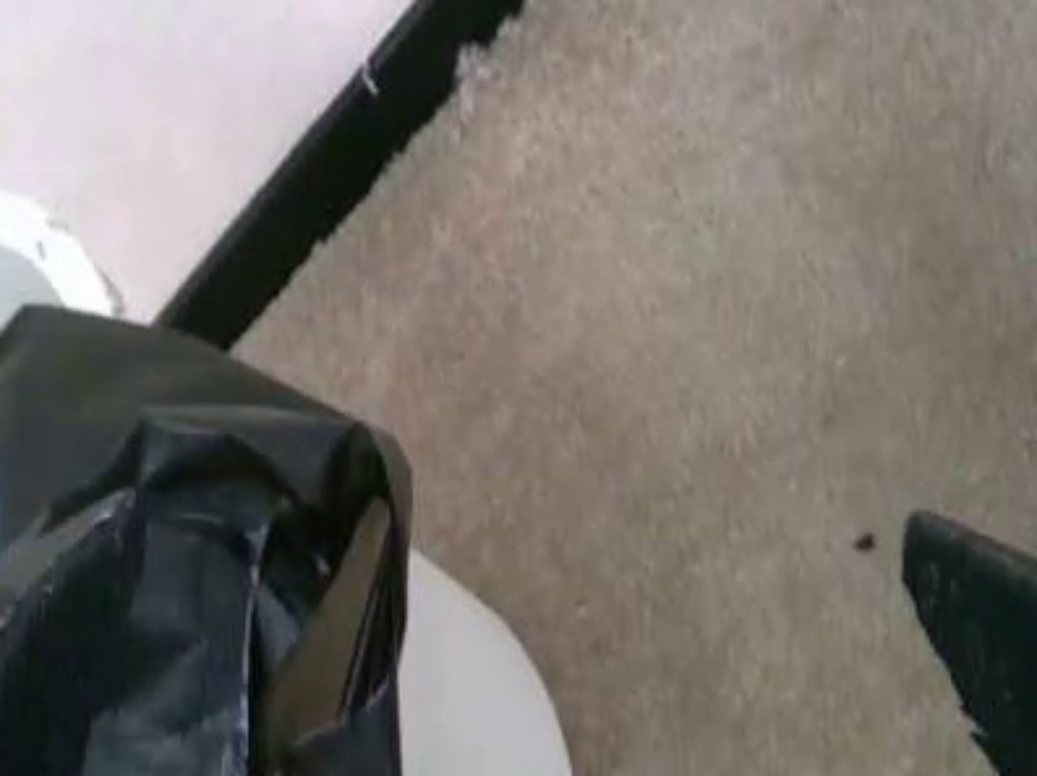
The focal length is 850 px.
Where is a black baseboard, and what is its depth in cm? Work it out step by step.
Pixel: (432, 37)
Edges: (361, 65), (427, 120)
Span in the image = √((427 - 361)² + (120 - 65)²) = 86 px
Actual span ≈ 4.8 cm
Distance from the camera = focal length · actual span / span in the image = 850 · 4.8 / 86 = 47.4 cm
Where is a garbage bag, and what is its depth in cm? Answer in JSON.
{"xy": [90, 667], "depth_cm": 10.3}
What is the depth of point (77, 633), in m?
0.100
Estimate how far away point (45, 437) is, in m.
0.138
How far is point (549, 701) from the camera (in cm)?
38.0
